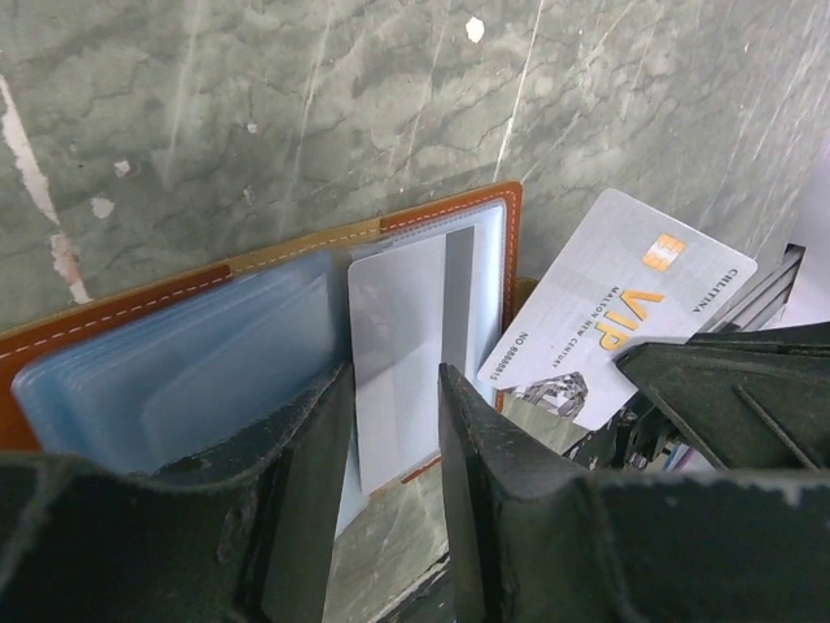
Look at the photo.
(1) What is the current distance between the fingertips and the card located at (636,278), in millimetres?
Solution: about 76mm
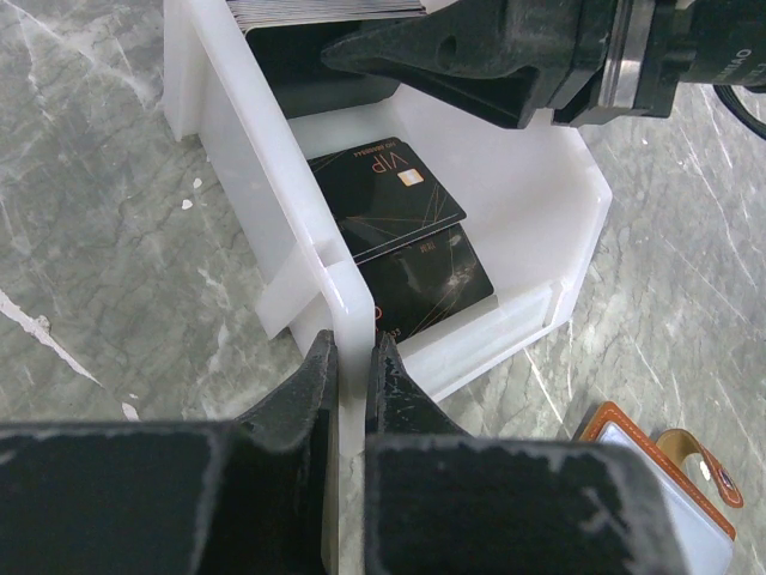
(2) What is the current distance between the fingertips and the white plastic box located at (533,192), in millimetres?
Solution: about 102mm
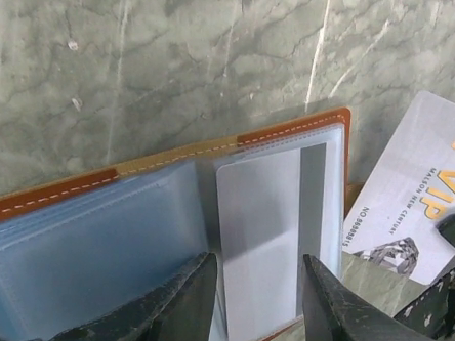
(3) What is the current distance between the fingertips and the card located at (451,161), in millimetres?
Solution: about 84mm
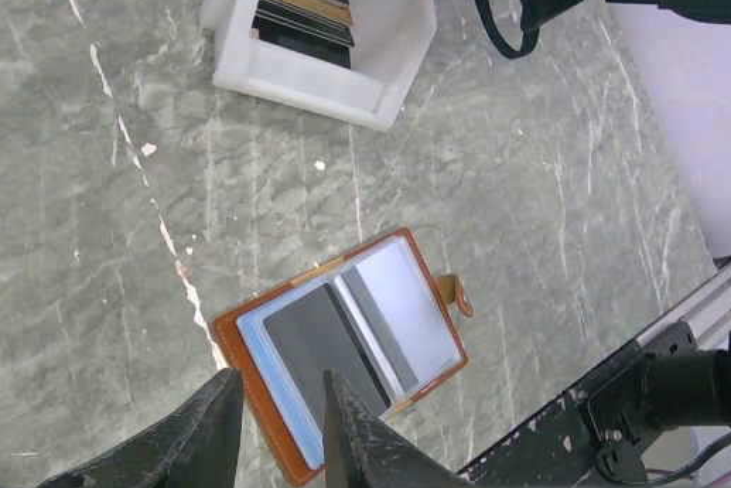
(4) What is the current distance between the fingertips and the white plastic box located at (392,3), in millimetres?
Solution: about 304mm
